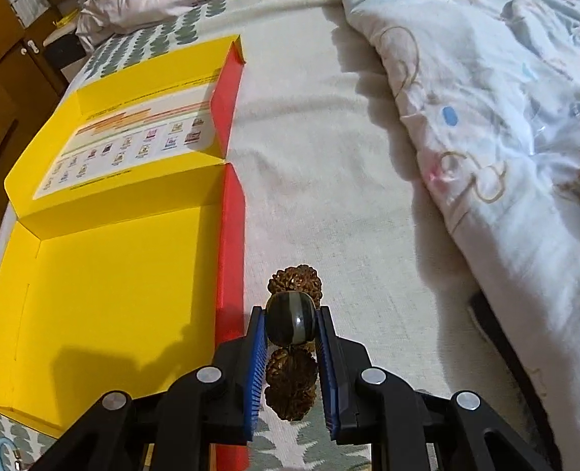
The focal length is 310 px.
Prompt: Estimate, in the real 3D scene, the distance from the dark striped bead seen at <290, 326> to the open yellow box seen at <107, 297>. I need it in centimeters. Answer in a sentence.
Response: As the crow flies, the dark striped bead seen at <290, 326> to the open yellow box seen at <107, 297> is 26.1 cm.

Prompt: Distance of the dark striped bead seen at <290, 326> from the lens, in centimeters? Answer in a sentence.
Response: Measured from the camera, the dark striped bead seen at <290, 326> is 10.4 cm away.

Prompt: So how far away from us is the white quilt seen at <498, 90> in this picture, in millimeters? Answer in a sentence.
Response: Looking through the camera, the white quilt seen at <498, 90> is about 250 mm away.

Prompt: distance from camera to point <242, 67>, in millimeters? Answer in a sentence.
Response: From the viewpoint of this photo, point <242, 67> is 418 mm away.

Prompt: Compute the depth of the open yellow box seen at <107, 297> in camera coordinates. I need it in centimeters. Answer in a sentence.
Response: In camera coordinates, the open yellow box seen at <107, 297> has a depth of 28.2 cm.

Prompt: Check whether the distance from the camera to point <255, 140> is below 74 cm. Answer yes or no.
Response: yes

